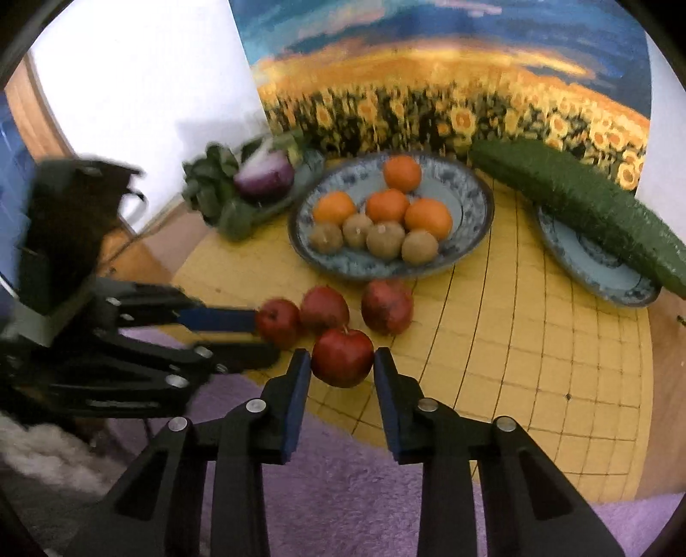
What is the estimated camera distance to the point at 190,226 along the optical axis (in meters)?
0.337

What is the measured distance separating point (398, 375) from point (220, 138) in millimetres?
478

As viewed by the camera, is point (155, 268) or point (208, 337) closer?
point (208, 337)

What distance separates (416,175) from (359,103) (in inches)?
5.20

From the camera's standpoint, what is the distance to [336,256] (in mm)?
199

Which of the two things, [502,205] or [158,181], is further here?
[158,181]

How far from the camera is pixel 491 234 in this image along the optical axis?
7.24 inches

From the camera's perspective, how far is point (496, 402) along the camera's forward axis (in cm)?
11.6

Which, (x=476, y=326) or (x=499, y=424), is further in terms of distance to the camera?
(x=476, y=326)

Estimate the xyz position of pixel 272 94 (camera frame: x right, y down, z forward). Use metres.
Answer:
(-0.100, -0.270, 0.286)

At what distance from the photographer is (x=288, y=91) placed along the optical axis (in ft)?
0.899

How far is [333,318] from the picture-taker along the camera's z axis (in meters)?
0.149

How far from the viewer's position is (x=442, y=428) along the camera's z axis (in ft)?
0.207

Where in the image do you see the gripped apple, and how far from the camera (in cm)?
(343, 358), 11.5 cm

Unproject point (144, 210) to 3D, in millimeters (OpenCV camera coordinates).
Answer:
(-409, -157, 409)

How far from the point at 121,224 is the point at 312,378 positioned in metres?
0.547

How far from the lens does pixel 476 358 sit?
0.440ft

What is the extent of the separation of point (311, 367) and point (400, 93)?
277 mm
